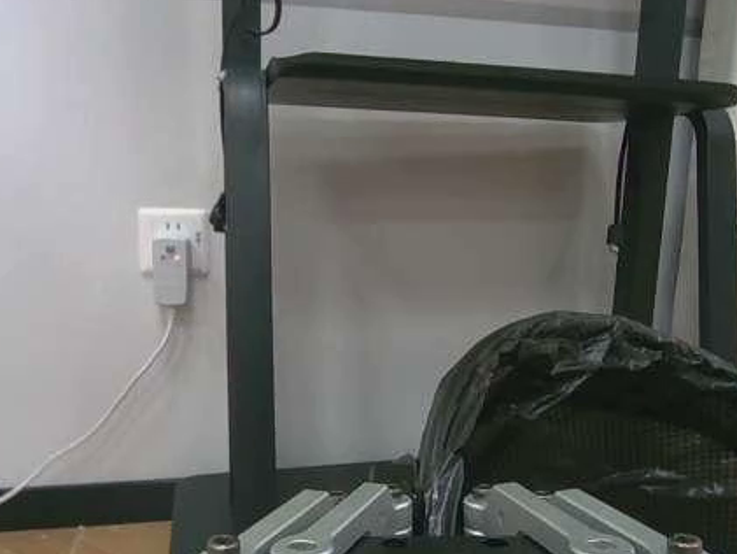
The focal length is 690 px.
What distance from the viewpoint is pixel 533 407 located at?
0.844ft

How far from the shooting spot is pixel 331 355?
0.966m

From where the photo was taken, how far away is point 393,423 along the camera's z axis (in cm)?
99.8

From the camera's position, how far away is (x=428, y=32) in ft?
3.030

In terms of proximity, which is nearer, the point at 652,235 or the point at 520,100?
the point at 520,100

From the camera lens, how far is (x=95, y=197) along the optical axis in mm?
884

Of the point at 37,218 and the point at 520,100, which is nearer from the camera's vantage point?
the point at 520,100

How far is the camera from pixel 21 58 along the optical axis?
0.847 meters

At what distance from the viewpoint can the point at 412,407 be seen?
1.000m

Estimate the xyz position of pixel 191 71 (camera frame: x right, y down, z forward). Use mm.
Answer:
(-219, -254, 881)

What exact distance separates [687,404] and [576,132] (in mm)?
765

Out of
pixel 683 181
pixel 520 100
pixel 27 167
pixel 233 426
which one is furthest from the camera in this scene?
pixel 683 181

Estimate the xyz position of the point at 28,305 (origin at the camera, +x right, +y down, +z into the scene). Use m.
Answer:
(-0.432, 0.038, 0.890)

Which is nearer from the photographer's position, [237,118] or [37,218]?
[237,118]

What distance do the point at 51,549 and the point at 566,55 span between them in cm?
95.0

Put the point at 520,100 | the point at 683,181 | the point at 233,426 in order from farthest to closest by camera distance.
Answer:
the point at 683,181
the point at 520,100
the point at 233,426

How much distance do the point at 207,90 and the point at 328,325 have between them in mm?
342

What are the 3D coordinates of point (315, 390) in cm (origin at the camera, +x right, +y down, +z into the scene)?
(-7.3, 16.1, 96.9)

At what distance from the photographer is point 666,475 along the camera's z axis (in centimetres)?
28.8

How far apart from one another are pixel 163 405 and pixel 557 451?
758 millimetres

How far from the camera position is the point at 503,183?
3.187 feet

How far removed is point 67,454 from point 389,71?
0.673 m

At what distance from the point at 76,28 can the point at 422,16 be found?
428 mm
